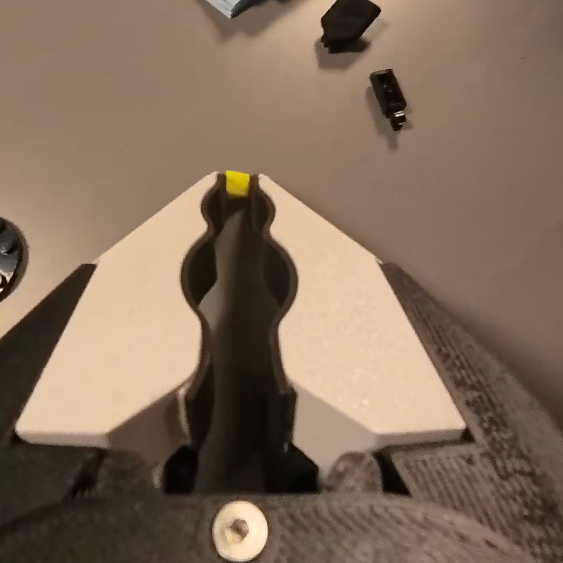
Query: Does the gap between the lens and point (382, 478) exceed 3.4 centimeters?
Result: yes
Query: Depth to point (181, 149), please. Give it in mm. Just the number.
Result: 151
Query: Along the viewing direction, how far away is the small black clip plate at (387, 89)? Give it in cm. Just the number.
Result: 15.6
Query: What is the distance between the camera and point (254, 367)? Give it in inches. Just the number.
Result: 5.6
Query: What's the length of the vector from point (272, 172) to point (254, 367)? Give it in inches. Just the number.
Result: 2.6
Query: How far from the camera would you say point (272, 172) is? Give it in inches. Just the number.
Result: 6.0
